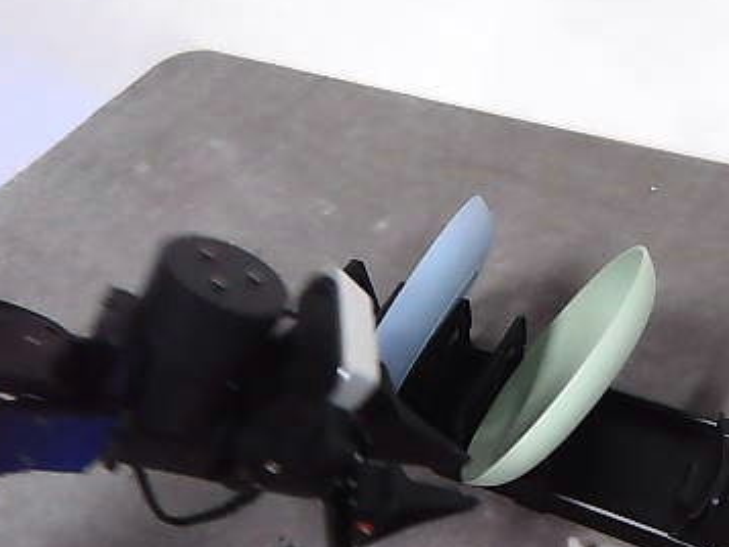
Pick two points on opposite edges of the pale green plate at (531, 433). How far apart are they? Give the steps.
Physical span: about 17.0 cm
Edge pixels: (472, 483), (653, 267)
Span in pixels = sqrt((653 - 472)^2 + (483 - 267)^2) = 282 px
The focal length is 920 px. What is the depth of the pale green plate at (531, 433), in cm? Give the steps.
Depth = focal length * physical span / span in pixels = 920 * 17.0 / 282 = 55.5 cm
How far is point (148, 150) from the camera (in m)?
1.00
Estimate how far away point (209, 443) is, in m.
0.44
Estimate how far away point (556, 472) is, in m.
0.67
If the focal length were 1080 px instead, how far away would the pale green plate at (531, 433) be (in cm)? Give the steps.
Depth = focal length * physical span / span in pixels = 1080 * 17.0 / 282 = 65.1 cm
